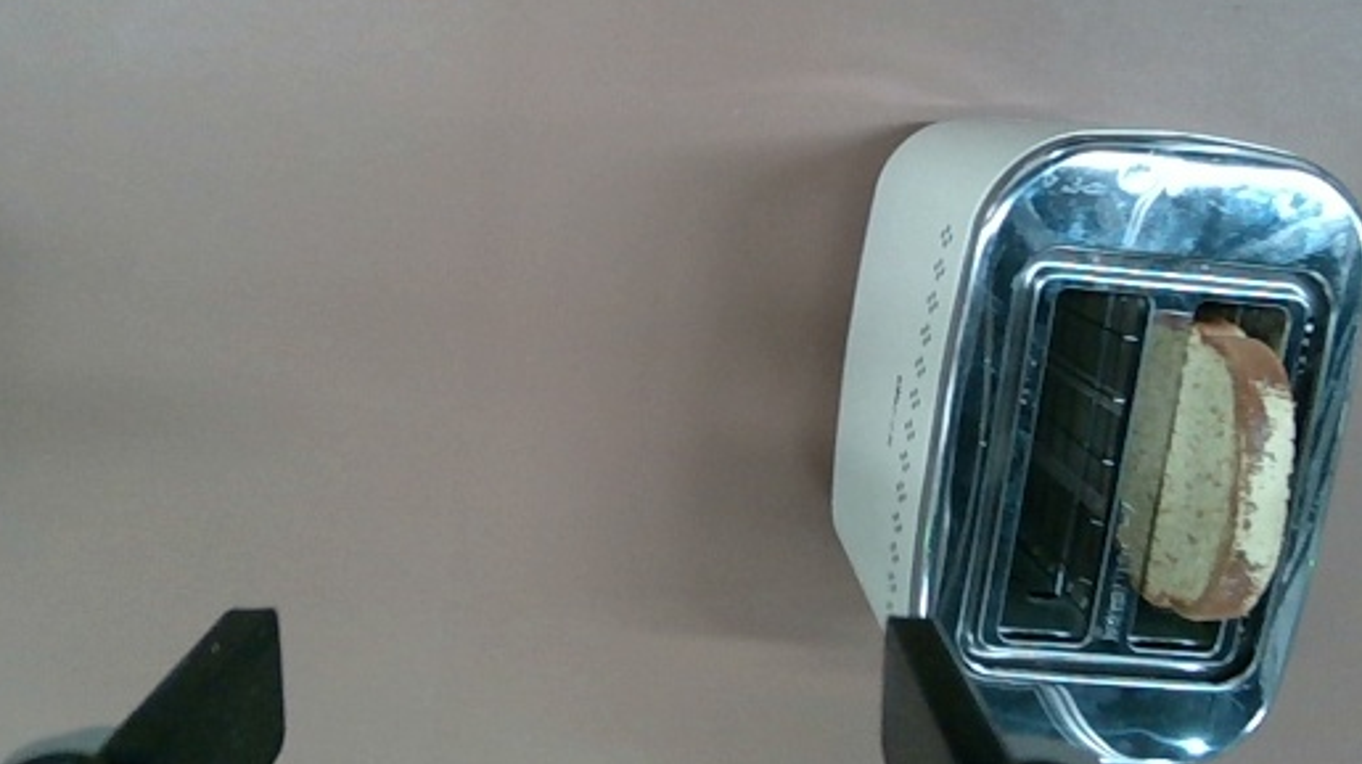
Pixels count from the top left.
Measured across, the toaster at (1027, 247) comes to 205 millimeters.
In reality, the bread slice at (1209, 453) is 58 millimeters wide.
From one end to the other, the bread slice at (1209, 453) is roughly 106 millimeters.
